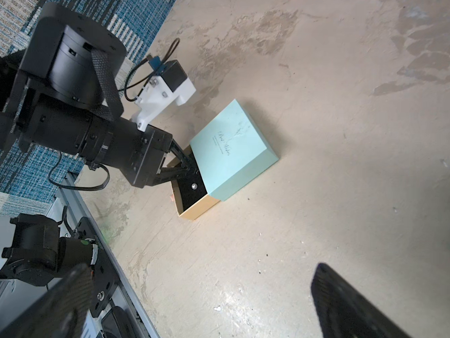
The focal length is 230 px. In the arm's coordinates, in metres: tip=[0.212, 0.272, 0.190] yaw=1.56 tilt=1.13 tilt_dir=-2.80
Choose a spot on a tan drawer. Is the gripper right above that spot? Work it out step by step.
Tan drawer: at (198, 210)
Spot straight below the gripper: (311, 292)
Gap right in the image: about -0.127 m
Gap up in the image: about 0.095 m
Image right, in the arm's axes = (cos(yaw), sin(yaw)) = (cos(1.56), sin(1.56)) = (0.011, 1.000)
Image up, in the arm's axes = (-sin(yaw), cos(yaw)) = (-1.000, 0.011)
Move = gap right * image right + gap up * image up = -0.127 * (0.011, 1.000) + 0.095 * (-1.000, 0.011) = (-0.096, -0.126) m
Target = tip + move = (0.212, 0.272) + (-0.096, -0.126) = (0.116, 0.146) m
Length of the move = sqrt((-0.096)^2 + (-0.126)^2) = 0.158 m
Lined up (within 0.02 m)? 0.158 >= 0.02, so no
